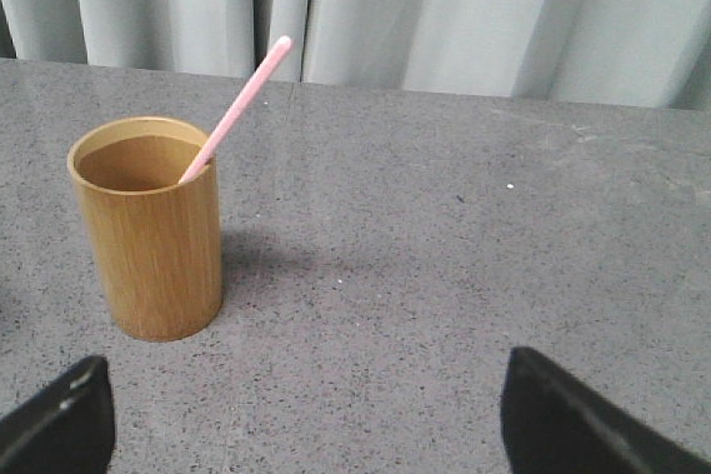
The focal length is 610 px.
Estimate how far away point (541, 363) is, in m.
0.105
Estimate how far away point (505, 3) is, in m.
0.635
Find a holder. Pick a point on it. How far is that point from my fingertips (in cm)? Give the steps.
Where the fingertips would meet: at (322, 398), depth: about 11.7 cm
Holder: at (151, 245), depth: about 35.3 cm
Ahead = object depth - fingertip depth = 35.3 - 11.7 = 23.6 cm
Right of the fingertips: about -9.2 cm
Down from the fingertips: about -2.3 cm
Total distance = sqrt(ahead^2 + right^2 + down^2) = sqrt(23.6^2 + (-9.2)^2 + (-2.3)^2) = 25.4 cm
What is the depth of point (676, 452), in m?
0.079
